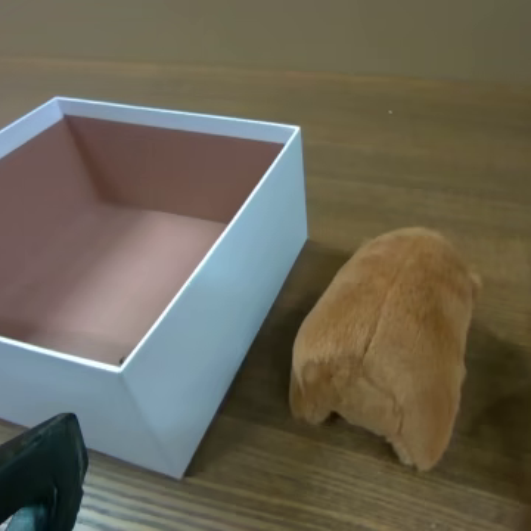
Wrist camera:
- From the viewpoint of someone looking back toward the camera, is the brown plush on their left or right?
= left
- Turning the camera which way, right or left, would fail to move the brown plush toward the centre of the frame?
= left
